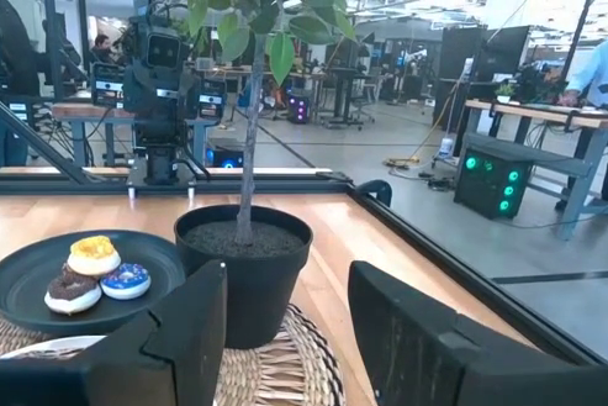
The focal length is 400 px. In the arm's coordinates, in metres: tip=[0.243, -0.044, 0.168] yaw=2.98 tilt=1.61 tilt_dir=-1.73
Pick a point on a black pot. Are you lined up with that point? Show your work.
Black pot: at (262, 277)
Spot straight below the gripper: below the image
Gap right in the image ≈ 0.006 m
Gap up in the image ≈ 0.186 m
Image right, in the arm's axes = (cos(yaw), sin(yaw)) = (cos(2.98), sin(2.98)) = (-0.987, 0.161)
Image up, in the arm's axes = (-sin(yaw), cos(yaw)) = (-0.161, -0.987)
Move = gap right × image right + gap up × image up = 0.006 × (-0.987, 0.161) + 0.186 × (-0.161, -0.987) = (-0.036, -0.183) m
Goal = tip + move = (0.243, -0.044) + (-0.036, -0.183) = (0.207, -0.227) m
Length of the move = √((-0.036)² + (-0.183)²) = 0.187 m
Lined up (within 0.02 m)? 0.187 ≥ 0.02, so no
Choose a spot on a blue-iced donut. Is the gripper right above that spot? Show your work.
Blue-iced donut: at (127, 283)
Spot straight below the gripper: below the image
Gap right in the image ≈ -0.121 m
Gap up in the image ≈ 0.260 m
Image right, in the arm's axes = (cos(yaw), sin(yaw)) = (cos(2.98), sin(2.98)) = (-0.987, 0.161)
Image up, in the arm's axes = (-sin(yaw), cos(yaw)) = (-0.161, -0.987)
Move = gap right × image right + gap up × image up = -0.121 × (-0.987, 0.161) + 0.260 × (-0.161, -0.987) = (0.078, -0.276) m
Goal = tip + move = (0.243, -0.044) + (0.078, -0.276) = (0.321, -0.320) m
Length of the move = √(0.078² + (-0.276)²) = 0.287 m
Lined up (within 0.02 m)? 0.287 ≥ 0.02, so no
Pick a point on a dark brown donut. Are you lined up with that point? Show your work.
Dark brown donut: at (69, 285)
Spot straight below the gripper: below the image
Gap right in the image ≈ -0.175 m
Gap up in the image ≈ 0.250 m
Image right, in the arm's axes = (cos(yaw), sin(yaw)) = (cos(2.98), sin(2.98)) = (-0.987, 0.161)
Image up, in the arm's axes = (-sin(yaw), cos(yaw)) = (-0.161, -0.987)
Move = gap right × image right + gap up × image up = -0.175 × (-0.987, 0.161) + 0.250 × (-0.161, -0.987) = (0.132, -0.275) m
Goal = tip + move = (0.243, -0.044) + (0.132, -0.275) = (0.375, -0.319) m
Length of the move = √(0.132² + (-0.275)²) = 0.305 m
Lined up (within 0.02 m)? 0.305 ≥ 0.02, so no
